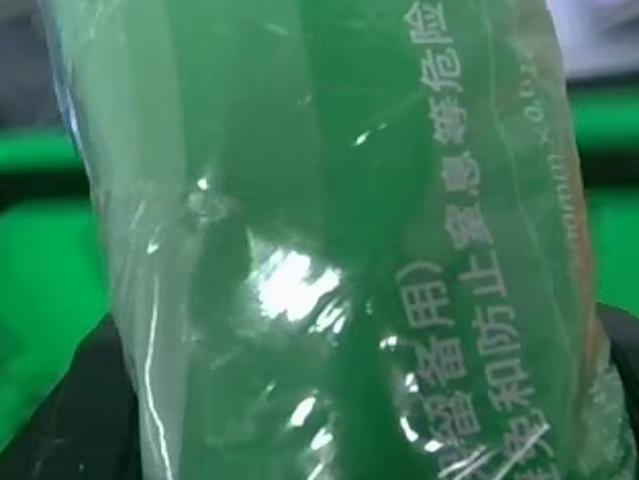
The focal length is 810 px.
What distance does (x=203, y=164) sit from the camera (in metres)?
0.060

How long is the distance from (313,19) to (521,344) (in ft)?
0.093

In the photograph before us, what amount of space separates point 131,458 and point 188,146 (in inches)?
0.95

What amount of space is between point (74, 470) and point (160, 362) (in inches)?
0.41

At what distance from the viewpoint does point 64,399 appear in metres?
0.065

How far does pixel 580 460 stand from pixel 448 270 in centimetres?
1.7

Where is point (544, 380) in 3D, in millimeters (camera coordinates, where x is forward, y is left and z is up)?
(59, -16, -10)

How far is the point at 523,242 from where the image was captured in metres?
0.061

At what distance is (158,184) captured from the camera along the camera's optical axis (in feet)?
0.200

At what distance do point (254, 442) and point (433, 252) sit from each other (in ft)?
0.061

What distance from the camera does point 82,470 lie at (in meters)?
0.059

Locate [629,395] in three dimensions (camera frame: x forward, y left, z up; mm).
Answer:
(67, -26, -13)

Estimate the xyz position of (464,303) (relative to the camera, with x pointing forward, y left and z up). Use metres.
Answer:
(0.058, -0.010, -0.005)

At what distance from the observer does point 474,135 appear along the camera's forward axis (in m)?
0.060

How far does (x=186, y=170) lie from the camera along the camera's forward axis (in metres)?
0.060

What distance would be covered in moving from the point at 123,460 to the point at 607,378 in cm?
3.8

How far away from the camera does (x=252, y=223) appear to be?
59 millimetres

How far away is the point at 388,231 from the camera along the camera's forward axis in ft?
0.190
